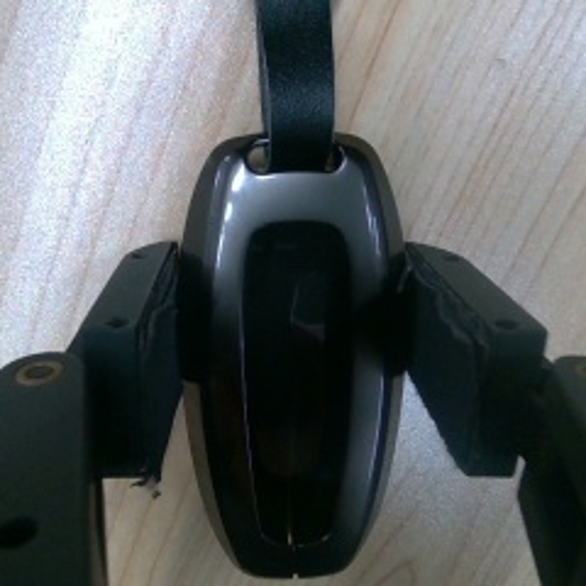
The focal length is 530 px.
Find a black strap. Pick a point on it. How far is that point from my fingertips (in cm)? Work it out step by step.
Where the fingertips would meet: pixel (303, 302), depth ~ 11.2 cm
Black strap: pixel (303, 123), depth ~ 8.3 cm
Ahead = object depth - fingertip depth = 8.3 - 11.2 = -2.9 cm
Right of the fingertips ~ -0.2 cm
Down from the fingertips ~ -2.9 cm
Distance = sqrt(ahead**2 + right**2 + down**2) = sqrt((-2.9)**2 + (-0.2)**2 + (-2.9)**2) = 4.1 cm
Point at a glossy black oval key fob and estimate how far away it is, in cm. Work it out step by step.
Position in the image: (294, 240)
Edges: (181, 355), (389, 355)
Span in pixels = 389 - 181 = 208 px
Physical span ~ 3.6 cm
Distance = focal length * physical span / span in pixels = 530 * 3.6 / 208 = 9.2 cm
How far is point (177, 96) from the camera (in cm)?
10.1
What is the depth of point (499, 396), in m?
0.072
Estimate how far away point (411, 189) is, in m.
0.107
